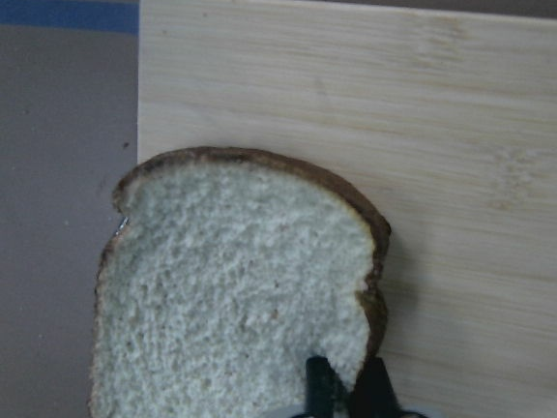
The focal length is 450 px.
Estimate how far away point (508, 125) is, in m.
0.129
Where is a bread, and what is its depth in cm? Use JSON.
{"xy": [239, 273], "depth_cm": 13.7}
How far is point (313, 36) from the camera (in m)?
0.134
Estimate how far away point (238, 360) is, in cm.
14.3
